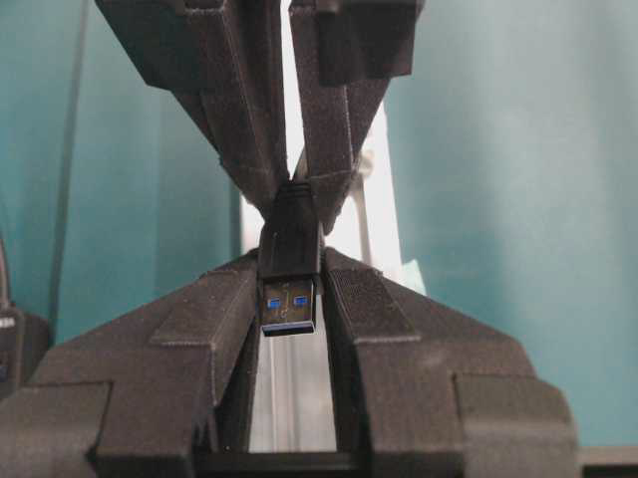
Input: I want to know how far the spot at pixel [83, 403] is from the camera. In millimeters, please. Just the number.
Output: 77
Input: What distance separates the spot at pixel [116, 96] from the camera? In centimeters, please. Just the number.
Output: 30.5
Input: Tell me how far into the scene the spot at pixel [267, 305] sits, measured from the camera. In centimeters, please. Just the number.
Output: 14.8
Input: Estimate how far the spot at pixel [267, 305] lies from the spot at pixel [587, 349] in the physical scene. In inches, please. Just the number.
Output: 5.9
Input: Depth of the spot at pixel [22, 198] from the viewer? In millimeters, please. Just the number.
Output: 293
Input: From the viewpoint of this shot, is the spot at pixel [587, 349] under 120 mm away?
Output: no
